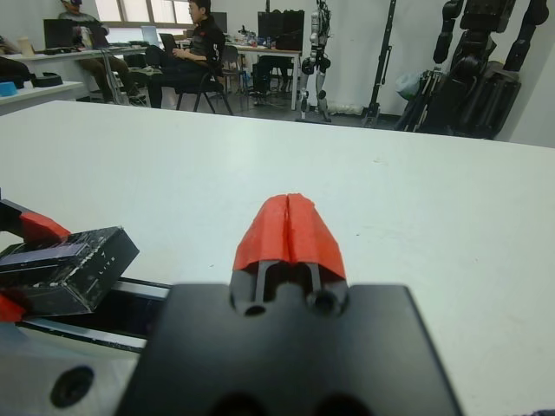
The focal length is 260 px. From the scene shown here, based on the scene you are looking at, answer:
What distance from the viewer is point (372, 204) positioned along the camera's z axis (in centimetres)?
32.3

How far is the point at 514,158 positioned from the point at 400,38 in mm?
2761

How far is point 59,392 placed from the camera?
0.468 feet

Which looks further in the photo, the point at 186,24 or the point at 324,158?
the point at 186,24

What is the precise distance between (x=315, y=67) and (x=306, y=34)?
65.1cm

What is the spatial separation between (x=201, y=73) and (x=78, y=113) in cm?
199.3

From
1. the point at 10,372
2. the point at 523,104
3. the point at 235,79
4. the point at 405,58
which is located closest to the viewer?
the point at 10,372

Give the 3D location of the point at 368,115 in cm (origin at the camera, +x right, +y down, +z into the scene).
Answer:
(87.5, -114.4, 272.1)

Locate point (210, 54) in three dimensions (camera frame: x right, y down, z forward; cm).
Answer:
(-68.2, -153.8, 232.8)

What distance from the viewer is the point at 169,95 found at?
8.104 feet

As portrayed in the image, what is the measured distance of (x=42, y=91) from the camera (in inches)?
51.27

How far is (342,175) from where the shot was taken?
387mm

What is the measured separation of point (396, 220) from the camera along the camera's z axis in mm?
294

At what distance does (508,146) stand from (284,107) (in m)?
3.00

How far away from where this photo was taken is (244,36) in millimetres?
3015

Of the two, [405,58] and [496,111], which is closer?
[496,111]

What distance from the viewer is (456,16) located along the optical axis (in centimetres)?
141.5

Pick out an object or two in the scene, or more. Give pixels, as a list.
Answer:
- lid (68, 268)
